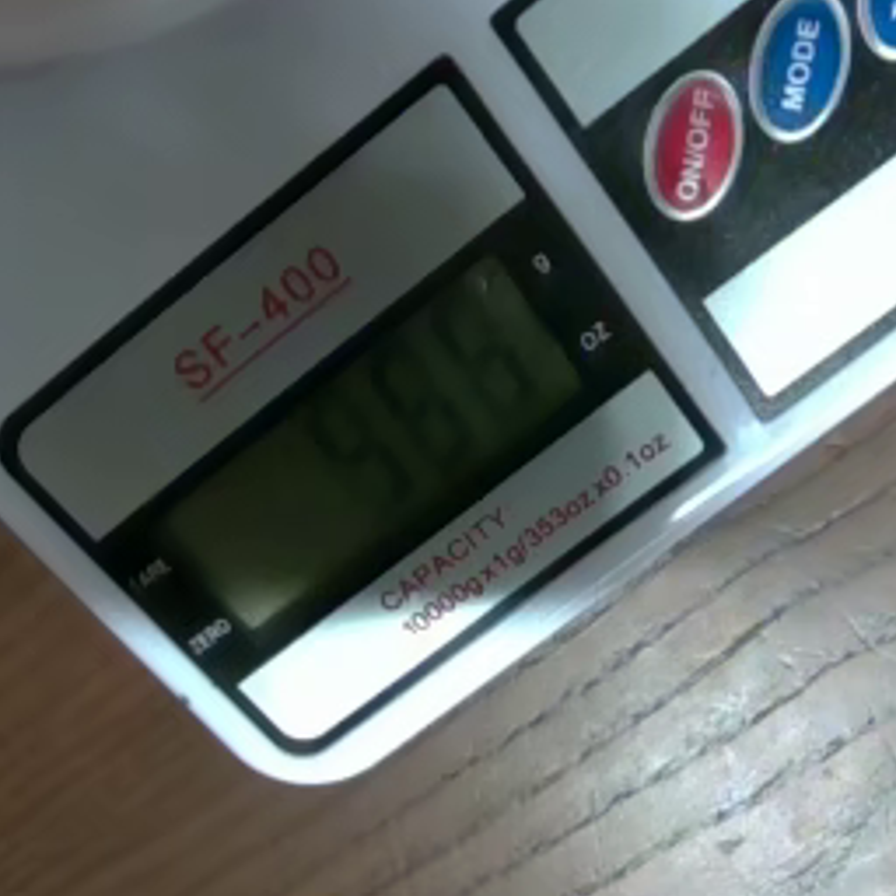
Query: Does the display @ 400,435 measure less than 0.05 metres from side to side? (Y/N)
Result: Y.
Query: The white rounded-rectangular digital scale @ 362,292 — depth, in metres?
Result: ~0.130 metres.
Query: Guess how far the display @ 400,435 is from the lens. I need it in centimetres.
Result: ~13.6 centimetres.
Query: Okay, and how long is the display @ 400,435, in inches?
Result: ~2.0 inches.
